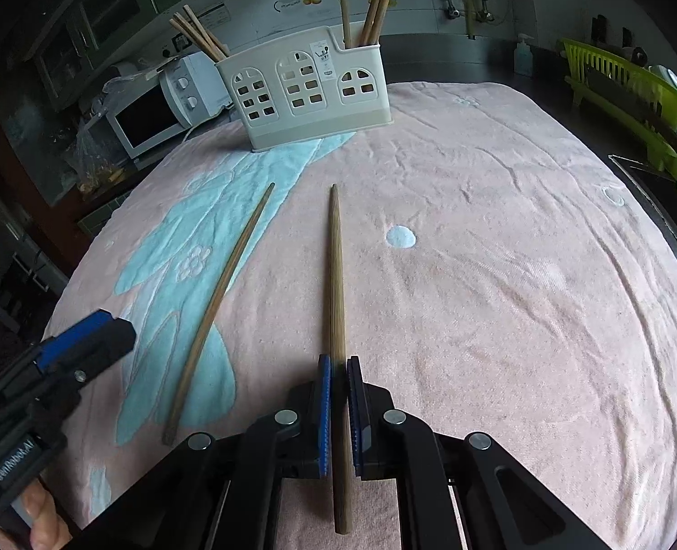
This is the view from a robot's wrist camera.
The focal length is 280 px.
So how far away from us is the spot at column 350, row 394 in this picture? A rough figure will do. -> 93 millimetres
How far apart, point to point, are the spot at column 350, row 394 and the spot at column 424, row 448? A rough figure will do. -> 37 millimetres
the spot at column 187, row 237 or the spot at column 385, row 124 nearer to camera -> the spot at column 187, row 237
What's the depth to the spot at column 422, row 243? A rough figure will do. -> 173 millimetres
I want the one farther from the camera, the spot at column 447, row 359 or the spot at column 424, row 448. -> the spot at column 447, row 359
